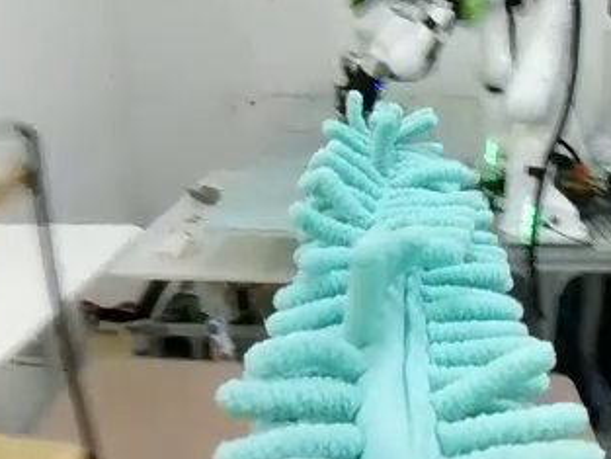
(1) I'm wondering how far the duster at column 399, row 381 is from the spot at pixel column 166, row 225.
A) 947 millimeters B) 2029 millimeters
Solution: B) 2029 millimeters
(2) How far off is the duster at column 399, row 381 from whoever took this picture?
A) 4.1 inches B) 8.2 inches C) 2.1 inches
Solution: A) 4.1 inches
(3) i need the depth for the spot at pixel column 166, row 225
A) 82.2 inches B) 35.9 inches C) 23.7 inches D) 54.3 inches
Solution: A) 82.2 inches
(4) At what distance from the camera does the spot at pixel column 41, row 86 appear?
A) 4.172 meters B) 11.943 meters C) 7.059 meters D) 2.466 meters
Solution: D) 2.466 meters
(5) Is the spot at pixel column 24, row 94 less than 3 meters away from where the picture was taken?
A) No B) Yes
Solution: B) Yes
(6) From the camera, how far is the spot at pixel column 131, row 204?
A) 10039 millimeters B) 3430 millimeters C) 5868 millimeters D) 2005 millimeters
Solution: B) 3430 millimeters
